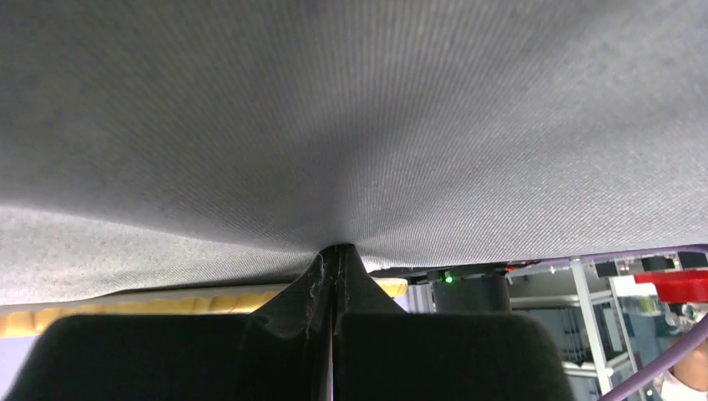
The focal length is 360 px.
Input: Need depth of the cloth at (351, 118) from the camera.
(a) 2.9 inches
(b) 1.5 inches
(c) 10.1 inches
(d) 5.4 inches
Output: (a) 2.9 inches
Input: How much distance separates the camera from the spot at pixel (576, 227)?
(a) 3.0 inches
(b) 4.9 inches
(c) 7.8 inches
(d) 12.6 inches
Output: (b) 4.9 inches
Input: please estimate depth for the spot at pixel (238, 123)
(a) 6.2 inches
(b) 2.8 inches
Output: (b) 2.8 inches
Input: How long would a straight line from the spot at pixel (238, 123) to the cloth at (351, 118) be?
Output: 0.9 inches
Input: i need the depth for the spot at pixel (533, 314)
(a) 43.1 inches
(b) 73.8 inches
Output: (b) 73.8 inches
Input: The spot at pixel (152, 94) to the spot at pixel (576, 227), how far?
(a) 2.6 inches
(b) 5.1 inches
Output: (b) 5.1 inches
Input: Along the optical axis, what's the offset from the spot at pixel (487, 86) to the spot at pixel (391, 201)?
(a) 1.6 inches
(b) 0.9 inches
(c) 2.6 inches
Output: (a) 1.6 inches
